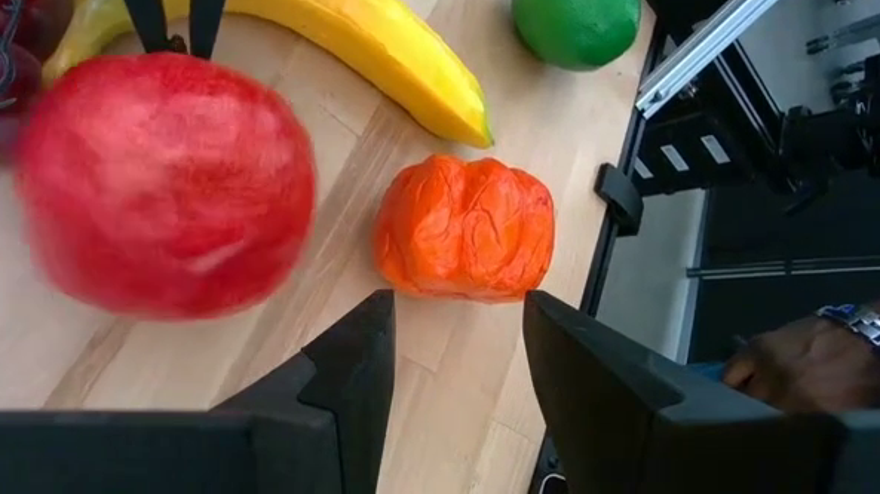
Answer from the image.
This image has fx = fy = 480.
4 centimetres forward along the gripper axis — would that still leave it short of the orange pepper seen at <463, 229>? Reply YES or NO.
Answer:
YES
